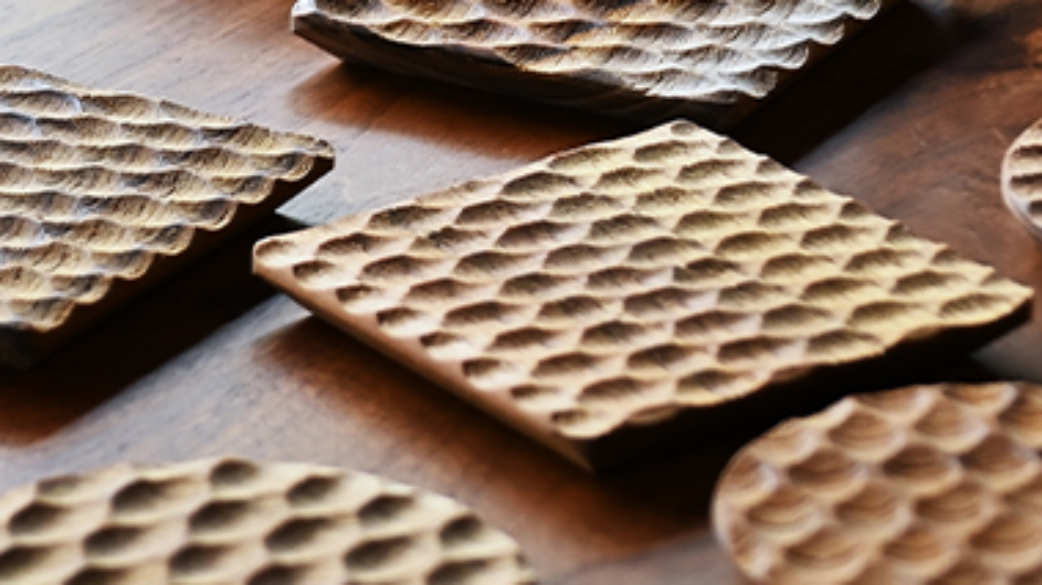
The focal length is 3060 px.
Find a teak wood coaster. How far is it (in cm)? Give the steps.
Position in the image: (639, 292)
Edge pixels: (254, 265), (1029, 297)
Size in pixels = sqrt((1029 - 254)**2 + (297 - 265)**2) = 776 px
Physical size ~ 13.3 cm
Distance from the camera = focal length * physical size / size in pixels = 3060 * 13.3 / 776 = 52.4 cm
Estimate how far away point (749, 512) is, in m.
0.479
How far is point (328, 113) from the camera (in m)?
0.599
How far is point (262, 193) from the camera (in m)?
0.555
